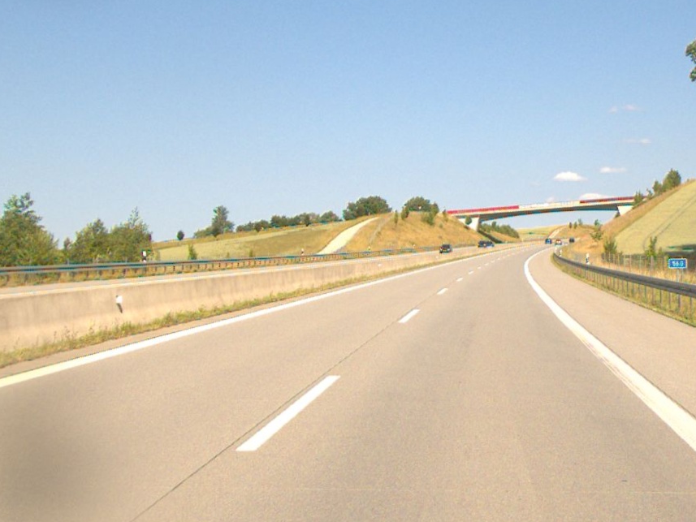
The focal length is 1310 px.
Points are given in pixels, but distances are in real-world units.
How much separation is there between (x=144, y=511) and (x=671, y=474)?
3524 millimetres

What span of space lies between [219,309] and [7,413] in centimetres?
1866

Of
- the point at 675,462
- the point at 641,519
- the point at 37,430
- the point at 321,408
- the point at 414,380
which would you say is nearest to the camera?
the point at 641,519

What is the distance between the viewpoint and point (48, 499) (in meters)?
8.35

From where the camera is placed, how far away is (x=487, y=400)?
44.2 ft

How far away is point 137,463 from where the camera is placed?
9688 millimetres

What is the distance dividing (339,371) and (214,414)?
4.44 meters

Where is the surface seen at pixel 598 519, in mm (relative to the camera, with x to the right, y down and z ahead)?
(1441, 1429, 7495)

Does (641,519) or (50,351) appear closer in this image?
(641,519)

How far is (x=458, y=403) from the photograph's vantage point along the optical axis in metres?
13.4

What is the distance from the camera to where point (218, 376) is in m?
16.2

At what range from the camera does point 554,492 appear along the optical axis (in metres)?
8.22

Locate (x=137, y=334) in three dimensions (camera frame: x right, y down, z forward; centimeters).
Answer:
(-366, 123, 2374)

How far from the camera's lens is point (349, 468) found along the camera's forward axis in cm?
933

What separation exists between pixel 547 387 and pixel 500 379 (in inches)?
38.9

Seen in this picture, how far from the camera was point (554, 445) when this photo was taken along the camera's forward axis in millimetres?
10326

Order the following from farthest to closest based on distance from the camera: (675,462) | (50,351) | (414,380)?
(50,351)
(414,380)
(675,462)

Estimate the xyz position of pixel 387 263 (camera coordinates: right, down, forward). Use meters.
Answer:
(2.36, 0.13, 78.15)

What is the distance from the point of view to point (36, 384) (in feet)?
50.5

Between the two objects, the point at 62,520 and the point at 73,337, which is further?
the point at 73,337

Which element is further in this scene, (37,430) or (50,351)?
(50,351)

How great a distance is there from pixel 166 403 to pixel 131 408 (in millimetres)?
583

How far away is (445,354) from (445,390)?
16.0 ft
